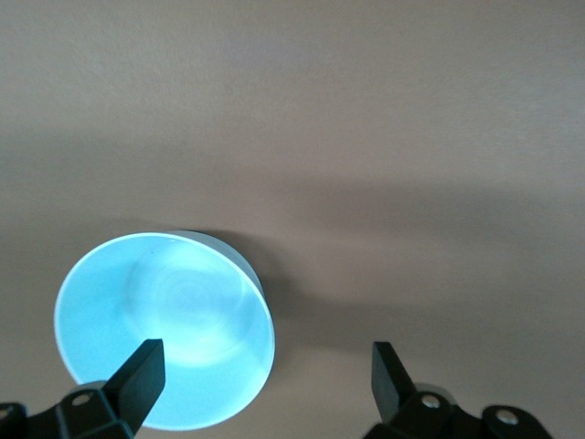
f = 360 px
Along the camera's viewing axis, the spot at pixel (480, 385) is 238 millimetres out.
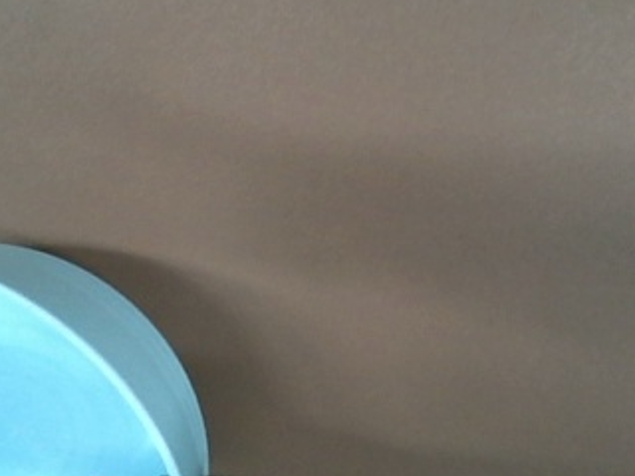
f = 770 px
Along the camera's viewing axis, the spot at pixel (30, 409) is 192 millimetres out.
